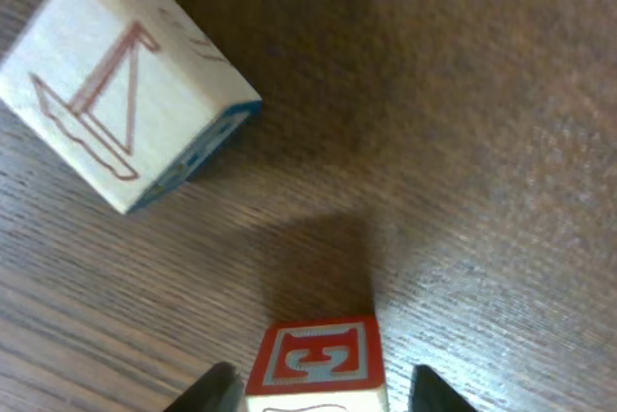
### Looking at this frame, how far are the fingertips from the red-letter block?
roughly 0.007 metres

